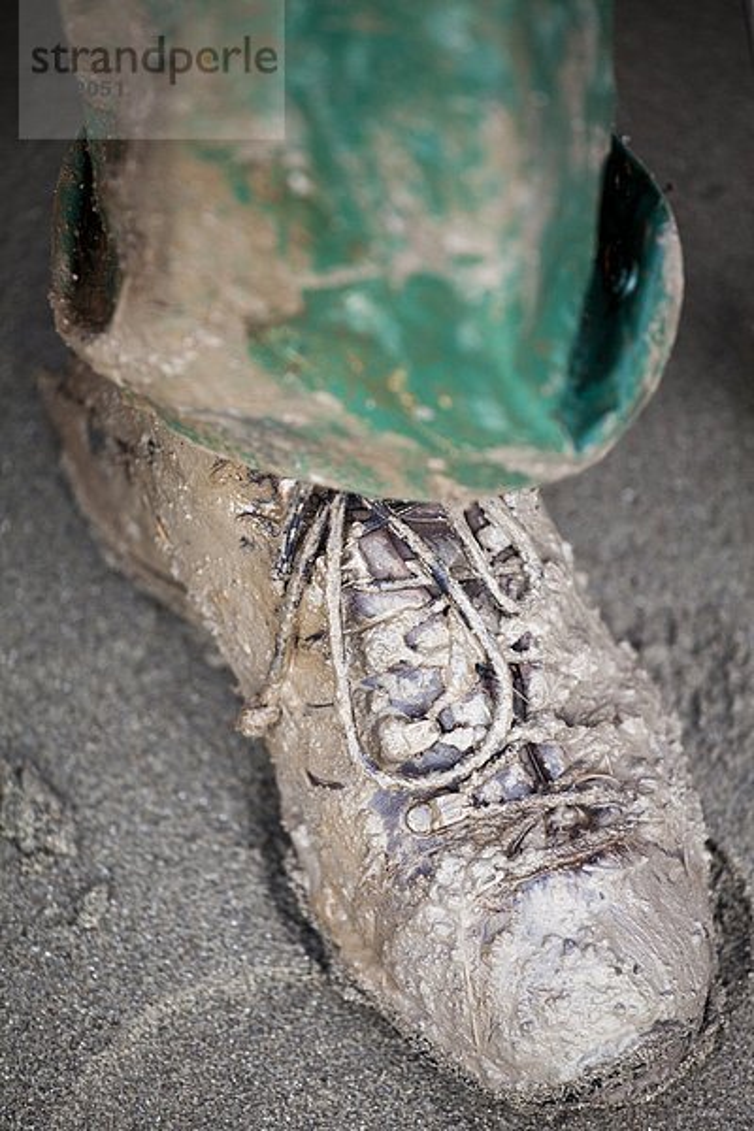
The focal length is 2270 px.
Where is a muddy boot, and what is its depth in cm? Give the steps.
Position in the image: (438, 751)
Edge pixels: (81, 366), (681, 1062)
Size in pixels = √((681 − 81)² + (1062 − 366)²) = 919 px
Real size ≈ 25.0 cm
Depth = focal length × real size / size in pixels = 2270 × 25.0 / 919 = 61.8 cm
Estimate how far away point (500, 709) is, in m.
0.609
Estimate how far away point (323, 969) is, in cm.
65.6
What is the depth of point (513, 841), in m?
0.603
